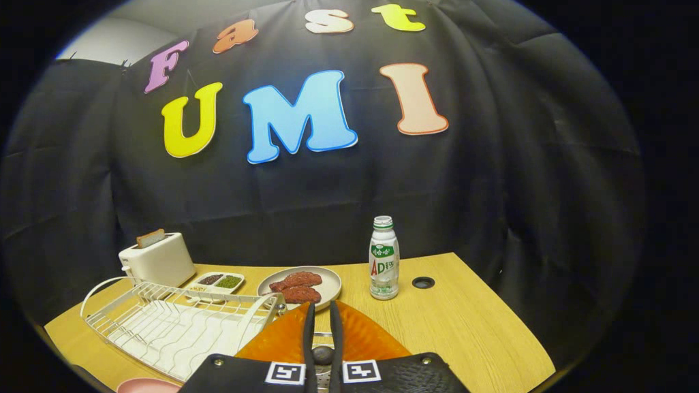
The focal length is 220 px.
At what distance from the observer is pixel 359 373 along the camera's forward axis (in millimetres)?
55

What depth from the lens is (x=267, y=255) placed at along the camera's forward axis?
2.195 feet

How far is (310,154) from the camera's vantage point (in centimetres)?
63.5

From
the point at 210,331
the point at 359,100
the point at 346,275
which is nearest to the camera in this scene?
the point at 210,331

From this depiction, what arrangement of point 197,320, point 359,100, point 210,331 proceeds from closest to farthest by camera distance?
1. point 210,331
2. point 197,320
3. point 359,100

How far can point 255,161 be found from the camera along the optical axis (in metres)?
0.64

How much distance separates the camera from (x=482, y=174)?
62.9 centimetres

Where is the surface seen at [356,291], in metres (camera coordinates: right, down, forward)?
(0.020, 0.251, 0.473)

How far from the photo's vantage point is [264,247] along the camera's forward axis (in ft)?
2.19

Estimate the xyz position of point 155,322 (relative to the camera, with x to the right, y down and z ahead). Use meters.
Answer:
(-0.418, 0.310, 0.267)

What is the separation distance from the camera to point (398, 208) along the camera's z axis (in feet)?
2.10

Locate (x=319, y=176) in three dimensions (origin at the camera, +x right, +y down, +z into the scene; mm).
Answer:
(-85, -66, 640)

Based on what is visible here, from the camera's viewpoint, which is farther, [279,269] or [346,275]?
[279,269]

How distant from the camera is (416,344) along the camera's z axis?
10.57 inches

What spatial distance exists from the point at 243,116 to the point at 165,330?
2.379 feet

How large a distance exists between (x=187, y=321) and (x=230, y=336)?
122 mm

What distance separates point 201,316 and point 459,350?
0.50 metres

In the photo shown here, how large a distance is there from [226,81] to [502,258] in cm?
123.7

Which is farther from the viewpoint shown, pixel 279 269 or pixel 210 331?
pixel 279 269

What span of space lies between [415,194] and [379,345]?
591 mm

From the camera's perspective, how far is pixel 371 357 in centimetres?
7.0

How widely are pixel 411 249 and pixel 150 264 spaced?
2.483 feet
